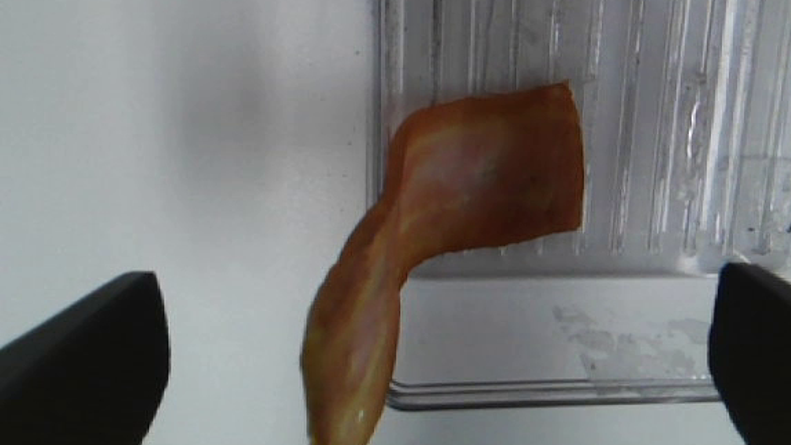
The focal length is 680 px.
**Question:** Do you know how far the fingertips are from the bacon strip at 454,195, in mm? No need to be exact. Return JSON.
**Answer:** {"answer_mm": 67}

